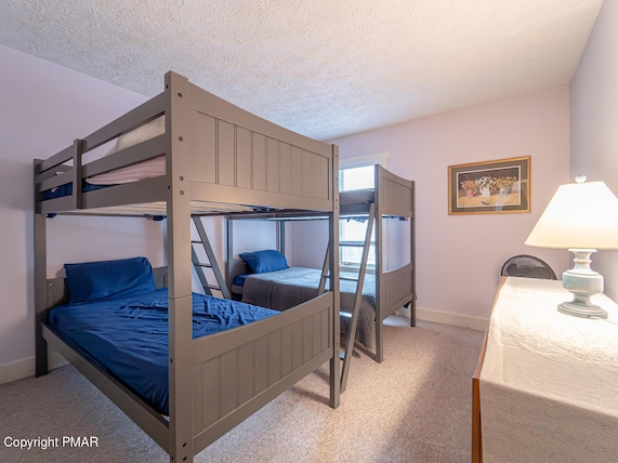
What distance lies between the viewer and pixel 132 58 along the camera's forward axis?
7.24 feet

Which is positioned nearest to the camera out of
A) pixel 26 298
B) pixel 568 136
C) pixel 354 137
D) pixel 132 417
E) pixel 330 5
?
pixel 132 417

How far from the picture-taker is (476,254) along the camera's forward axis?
315 cm

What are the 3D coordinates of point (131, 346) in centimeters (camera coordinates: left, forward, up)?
(94, 145, -61)

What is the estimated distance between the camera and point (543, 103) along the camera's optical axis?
2.80m

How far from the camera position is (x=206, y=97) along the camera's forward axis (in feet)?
3.46

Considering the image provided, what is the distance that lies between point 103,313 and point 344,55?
106 inches

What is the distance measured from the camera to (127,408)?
1.26m

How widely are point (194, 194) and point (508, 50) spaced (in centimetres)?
257

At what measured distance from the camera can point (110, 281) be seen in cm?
245

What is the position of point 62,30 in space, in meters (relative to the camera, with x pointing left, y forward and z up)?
(1.70, 1.88, 1.38)

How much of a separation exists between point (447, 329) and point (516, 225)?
1348 millimetres

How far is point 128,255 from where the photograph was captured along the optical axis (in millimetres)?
2775

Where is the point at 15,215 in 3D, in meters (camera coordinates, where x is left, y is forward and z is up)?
(2.30, 2.14, 0.12)

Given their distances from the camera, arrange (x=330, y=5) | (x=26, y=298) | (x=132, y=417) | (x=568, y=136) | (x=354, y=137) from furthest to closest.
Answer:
(x=354, y=137) → (x=568, y=136) → (x=26, y=298) → (x=330, y=5) → (x=132, y=417)

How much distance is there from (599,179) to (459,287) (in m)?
1.72

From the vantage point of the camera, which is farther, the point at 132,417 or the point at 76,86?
the point at 76,86

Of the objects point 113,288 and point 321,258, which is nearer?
point 113,288

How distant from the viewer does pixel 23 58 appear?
212 cm

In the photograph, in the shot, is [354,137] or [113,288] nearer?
[113,288]

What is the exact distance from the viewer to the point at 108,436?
1561mm

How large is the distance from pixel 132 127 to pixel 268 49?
4.64ft

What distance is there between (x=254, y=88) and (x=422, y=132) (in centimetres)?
211
